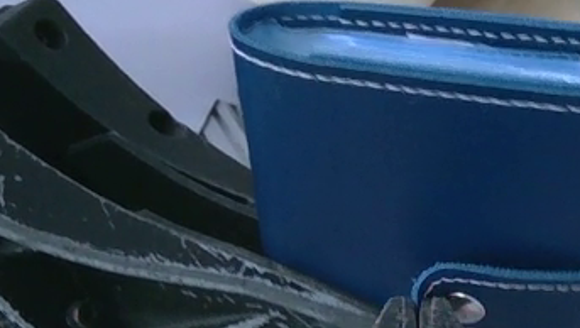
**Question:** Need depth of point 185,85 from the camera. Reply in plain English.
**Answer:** Approximately 77.3 cm.

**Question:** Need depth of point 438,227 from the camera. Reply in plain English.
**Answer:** Approximately 14.2 cm.

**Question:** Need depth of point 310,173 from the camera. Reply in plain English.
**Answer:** Approximately 14.4 cm.

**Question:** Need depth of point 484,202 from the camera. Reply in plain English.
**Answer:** Approximately 13.4 cm.

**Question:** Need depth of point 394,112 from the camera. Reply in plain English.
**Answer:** Approximately 12.7 cm.

